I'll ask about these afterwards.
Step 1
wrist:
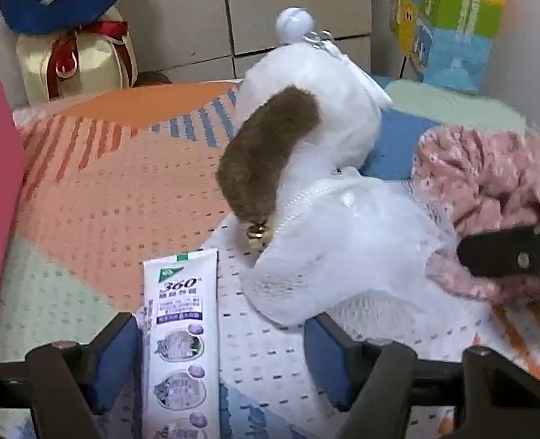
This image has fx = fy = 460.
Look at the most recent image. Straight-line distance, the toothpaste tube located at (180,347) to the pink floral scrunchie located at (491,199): 5.6 in.
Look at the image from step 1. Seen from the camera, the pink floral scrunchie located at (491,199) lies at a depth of 7.4 in.
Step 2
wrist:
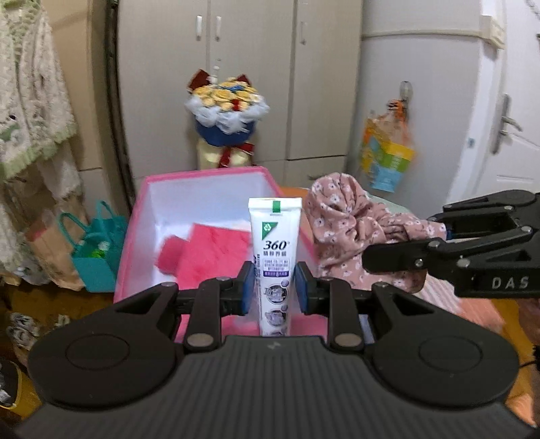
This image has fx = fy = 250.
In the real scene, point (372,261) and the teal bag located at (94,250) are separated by 42.4 in, point to point.
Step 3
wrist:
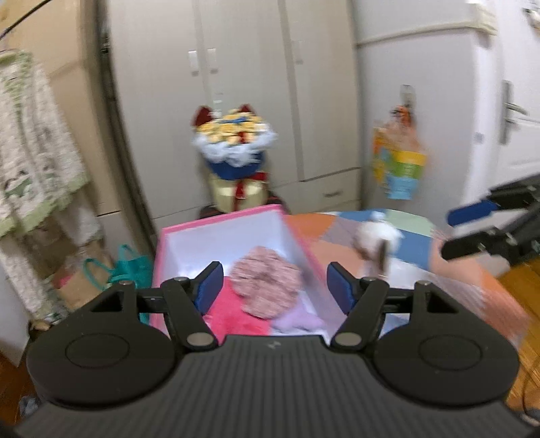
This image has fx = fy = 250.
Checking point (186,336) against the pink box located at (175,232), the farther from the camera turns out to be the pink box located at (175,232).
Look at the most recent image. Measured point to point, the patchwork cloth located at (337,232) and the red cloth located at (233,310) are 12.1 in apart.
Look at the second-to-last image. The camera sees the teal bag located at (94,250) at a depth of 33.4 in.
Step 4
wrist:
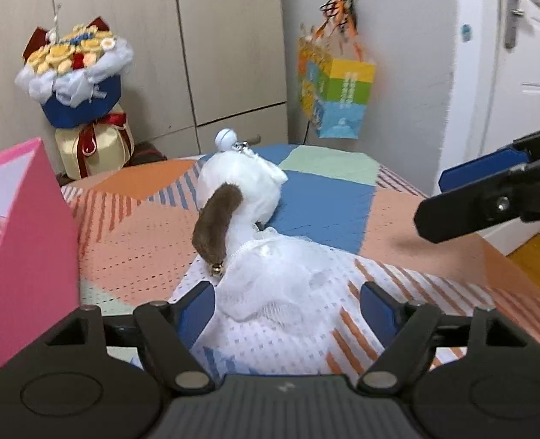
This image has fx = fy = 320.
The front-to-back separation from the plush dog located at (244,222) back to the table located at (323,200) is 3.8 in.
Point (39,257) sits 6.6 in from the camera.
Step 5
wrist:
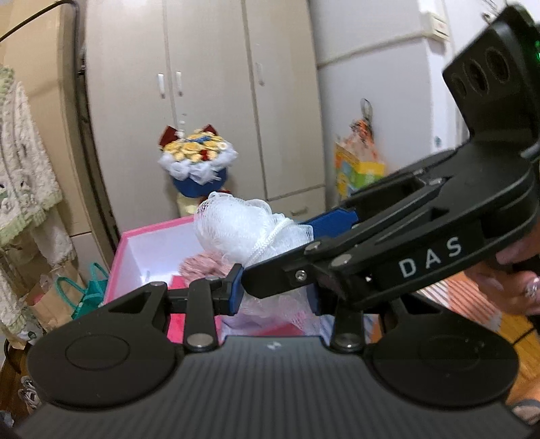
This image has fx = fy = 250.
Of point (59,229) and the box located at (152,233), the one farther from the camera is point (59,229).
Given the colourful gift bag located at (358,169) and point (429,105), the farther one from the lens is the colourful gift bag located at (358,169).
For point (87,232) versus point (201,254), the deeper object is point (87,232).
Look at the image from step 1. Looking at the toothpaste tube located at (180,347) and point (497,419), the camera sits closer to point (497,419).
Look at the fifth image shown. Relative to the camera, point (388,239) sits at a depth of 2.9 in.
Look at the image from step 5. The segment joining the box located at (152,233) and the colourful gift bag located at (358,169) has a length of 27.8 in.
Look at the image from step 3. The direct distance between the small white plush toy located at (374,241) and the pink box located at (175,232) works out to 13.2 in.
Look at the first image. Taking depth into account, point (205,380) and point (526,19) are 26.6 in apart.
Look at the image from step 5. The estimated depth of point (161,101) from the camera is 34.0 in.
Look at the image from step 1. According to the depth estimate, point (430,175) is 7.8 in from the camera.
